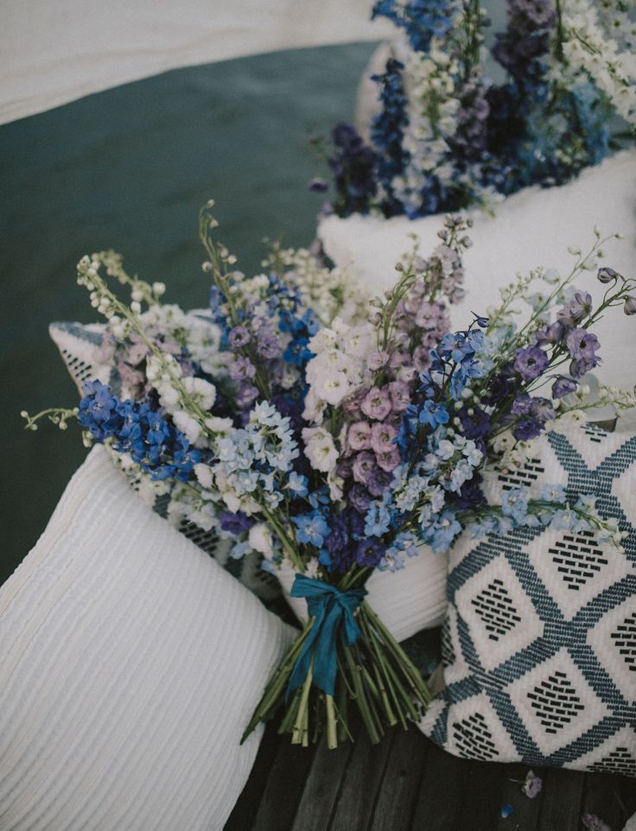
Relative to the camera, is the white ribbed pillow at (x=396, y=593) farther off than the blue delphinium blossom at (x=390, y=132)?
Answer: no
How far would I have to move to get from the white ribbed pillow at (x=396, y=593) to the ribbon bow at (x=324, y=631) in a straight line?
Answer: Best guess: 0.11m.
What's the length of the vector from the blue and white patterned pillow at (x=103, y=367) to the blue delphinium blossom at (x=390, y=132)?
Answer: approx 0.62m
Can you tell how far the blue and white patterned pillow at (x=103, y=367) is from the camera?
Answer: 1.21m or so.
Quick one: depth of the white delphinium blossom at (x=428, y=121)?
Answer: That's 1.42m.
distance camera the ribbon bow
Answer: Roughly 1.20m.
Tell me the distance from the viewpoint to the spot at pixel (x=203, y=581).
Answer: The camera is 1.18m from the spot at pixel (x=203, y=581).
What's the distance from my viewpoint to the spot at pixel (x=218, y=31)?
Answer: Close to 1.17m.
